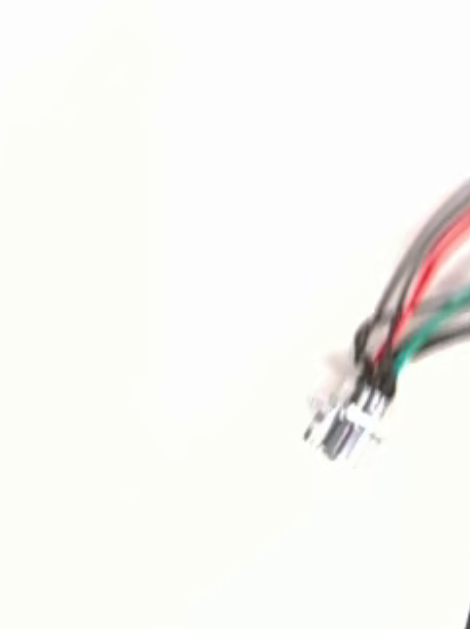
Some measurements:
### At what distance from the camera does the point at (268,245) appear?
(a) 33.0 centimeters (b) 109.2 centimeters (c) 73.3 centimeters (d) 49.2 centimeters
(a) 33.0 centimeters

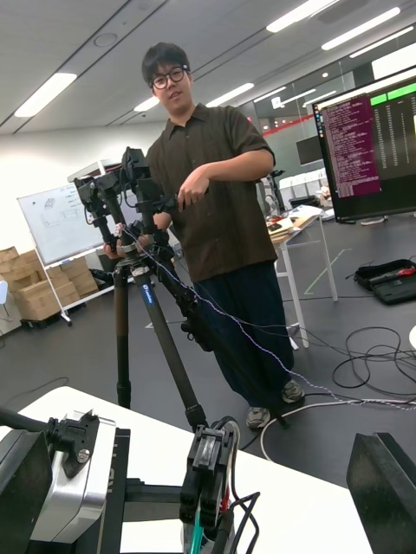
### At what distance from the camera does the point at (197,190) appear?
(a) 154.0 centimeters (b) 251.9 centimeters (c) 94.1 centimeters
(c) 94.1 centimeters

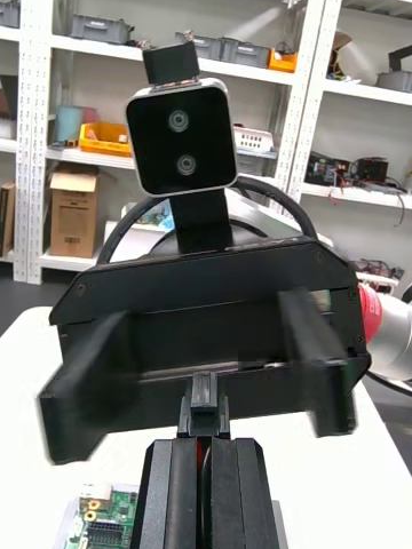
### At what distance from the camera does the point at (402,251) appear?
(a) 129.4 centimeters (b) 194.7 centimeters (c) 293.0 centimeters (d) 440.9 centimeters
(c) 293.0 centimeters

